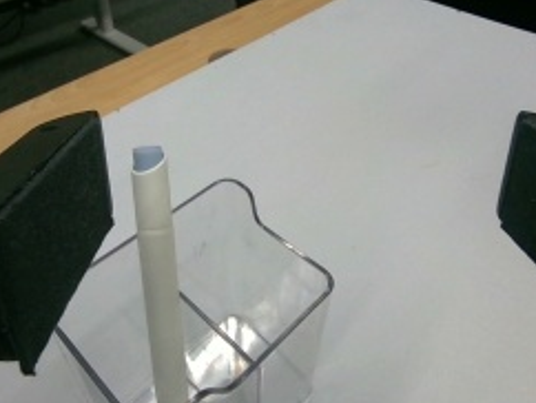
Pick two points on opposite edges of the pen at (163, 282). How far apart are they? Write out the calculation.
Real size ≈ 1.1 cm
Endpoints: (143, 285), (179, 281)
Size in the image = √((179 − 143)² + (285 − 281)²) = 36 px
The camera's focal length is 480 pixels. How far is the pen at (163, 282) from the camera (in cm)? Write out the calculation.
Depth = focal length × real size / size in the image = 480 × 1.1 / 36 = 14.7 cm
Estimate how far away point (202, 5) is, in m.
2.140
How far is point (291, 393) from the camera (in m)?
0.209
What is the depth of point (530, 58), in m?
0.487
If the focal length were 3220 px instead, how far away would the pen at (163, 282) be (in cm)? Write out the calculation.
Depth = focal length × real size / size in the image = 3220 × 1.1 / 36 = 98.4 cm
